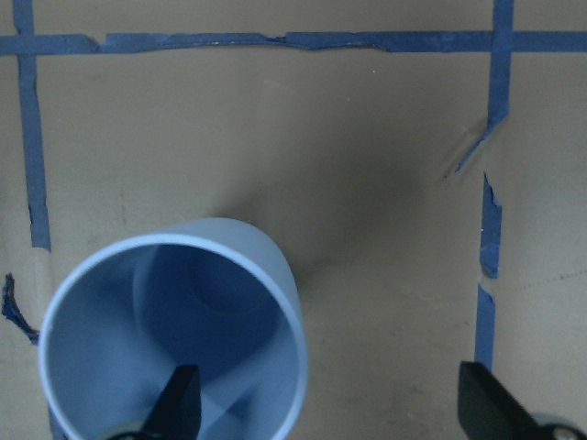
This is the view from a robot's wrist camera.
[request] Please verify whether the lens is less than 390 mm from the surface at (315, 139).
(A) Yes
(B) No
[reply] (A)
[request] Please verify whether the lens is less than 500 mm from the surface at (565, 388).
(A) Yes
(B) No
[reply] (A)
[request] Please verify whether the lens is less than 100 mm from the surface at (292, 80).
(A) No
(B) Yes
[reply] (A)
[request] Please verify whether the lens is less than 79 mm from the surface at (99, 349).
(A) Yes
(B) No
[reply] (B)
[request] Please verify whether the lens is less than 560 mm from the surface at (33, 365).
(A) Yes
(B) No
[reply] (A)
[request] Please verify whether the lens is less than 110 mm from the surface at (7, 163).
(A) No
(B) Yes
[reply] (A)
